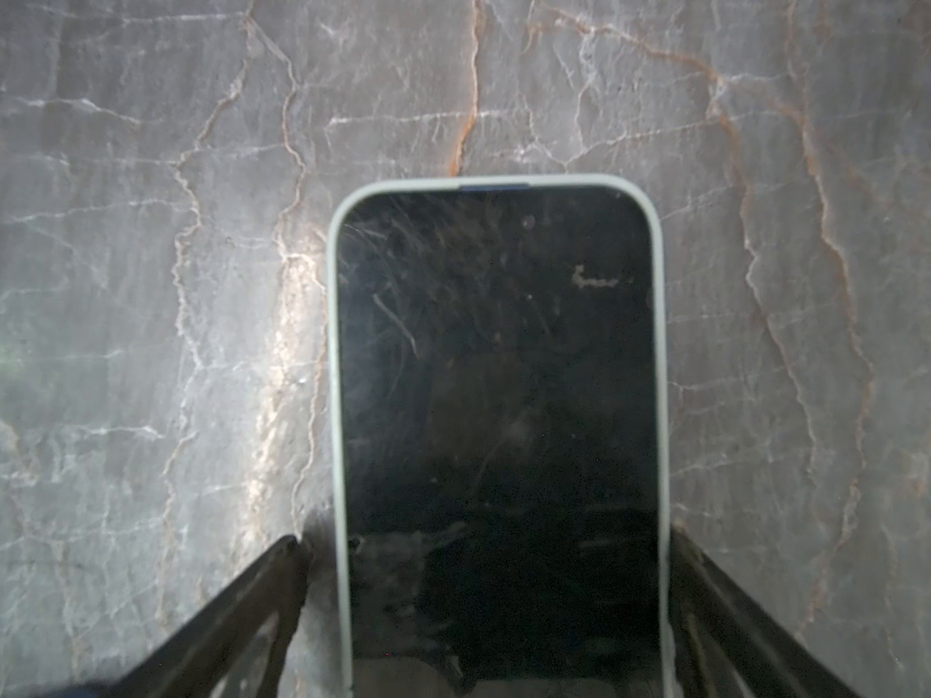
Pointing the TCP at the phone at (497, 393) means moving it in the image up.
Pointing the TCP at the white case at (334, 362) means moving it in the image up.
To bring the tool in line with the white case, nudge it left.
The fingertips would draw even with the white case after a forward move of 2.1 cm.
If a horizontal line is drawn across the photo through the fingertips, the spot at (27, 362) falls above it.
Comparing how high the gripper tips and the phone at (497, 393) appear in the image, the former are lower.
